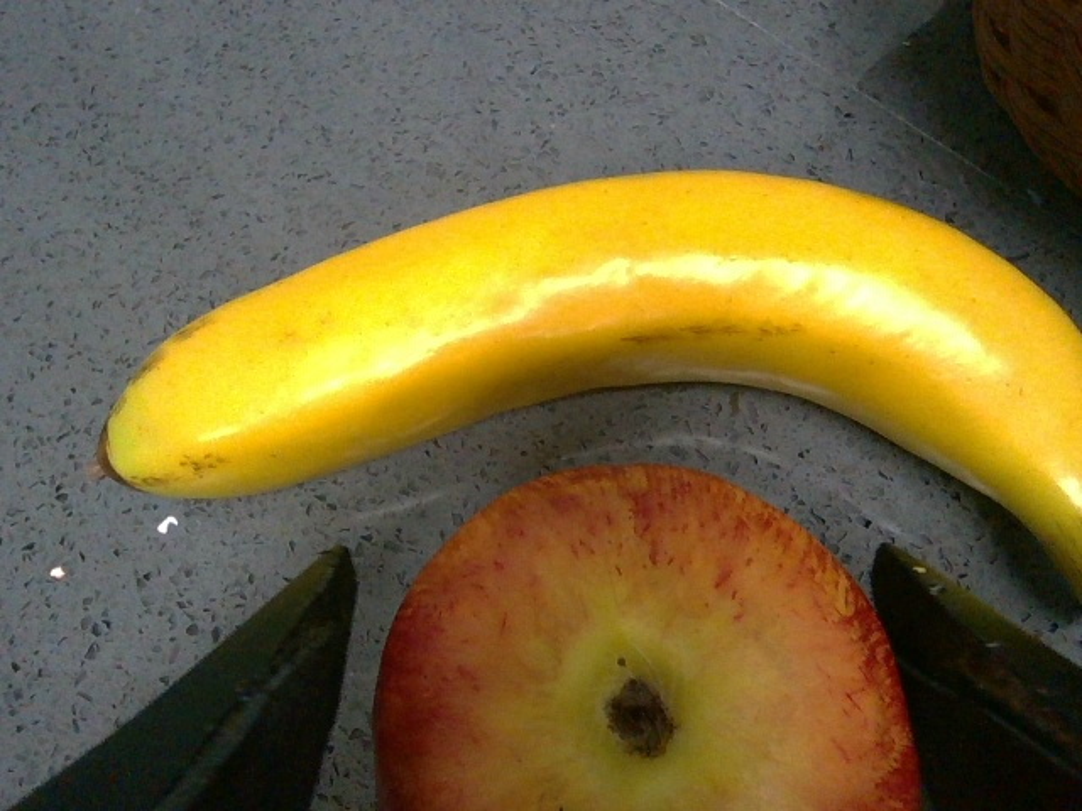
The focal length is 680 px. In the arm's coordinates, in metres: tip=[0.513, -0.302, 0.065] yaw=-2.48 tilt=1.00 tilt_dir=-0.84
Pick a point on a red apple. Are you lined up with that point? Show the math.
Red apple: pixel (643, 661)
Where the gripper would land if lowered vertically: (599, 557)
Error right in the picture ≈ 0.004 m
Error up in the picture ≈ -0.018 m
Picture right, in the arm's axes = (cos(yaw), sin(yaw)) = (cos(-2.48), sin(-2.48)) = (-0.789, -0.614)
Picture up, in the arm's axes = (-sin(yaw), cos(yaw)) = (0.614, -0.789)
Move = error right × picture right + error up × picture up = 0.004 × (-0.789, -0.614) + (-0.018) × (0.614, -0.789) = (-0.014, 0.012) m
New position = tip + move = (0.513, -0.302) + (-0.014, 0.012) = (0.499, -0.290) m
Distance to move = √((-0.014)² + 0.012²) = 0.018 m
Lined up (within 0.02 m)? 0.018 < 0.02, so yes
